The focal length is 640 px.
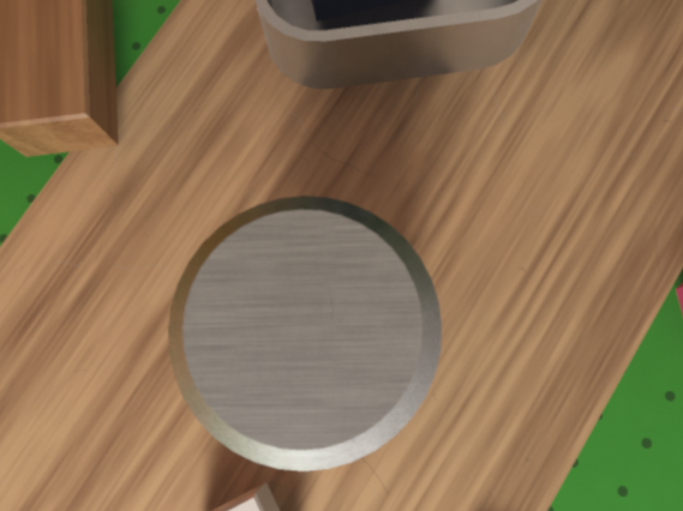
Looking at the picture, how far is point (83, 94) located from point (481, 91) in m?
0.160

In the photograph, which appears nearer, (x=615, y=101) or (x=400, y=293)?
(x=400, y=293)

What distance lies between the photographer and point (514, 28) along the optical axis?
0.247 metres

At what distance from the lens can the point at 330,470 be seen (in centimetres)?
24.1

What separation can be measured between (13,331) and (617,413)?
240 millimetres

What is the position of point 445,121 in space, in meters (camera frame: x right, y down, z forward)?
(0.044, -0.056, 0.268)

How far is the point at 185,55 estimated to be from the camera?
0.278m

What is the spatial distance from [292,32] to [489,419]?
163 millimetres

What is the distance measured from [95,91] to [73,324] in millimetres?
93

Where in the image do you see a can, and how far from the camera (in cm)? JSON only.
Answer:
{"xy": [305, 332], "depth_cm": 11.8}

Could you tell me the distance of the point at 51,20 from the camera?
24.8 cm

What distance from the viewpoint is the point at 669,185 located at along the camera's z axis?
0.260 m

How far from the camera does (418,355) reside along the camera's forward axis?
0.117m

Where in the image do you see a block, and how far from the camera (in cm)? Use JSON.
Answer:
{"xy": [51, 64], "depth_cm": 24.5}

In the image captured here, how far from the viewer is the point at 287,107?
27.2 centimetres

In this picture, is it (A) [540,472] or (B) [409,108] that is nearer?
(A) [540,472]

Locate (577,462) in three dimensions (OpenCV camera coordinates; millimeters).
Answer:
(89, 78, 240)

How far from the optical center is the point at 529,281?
25.4cm
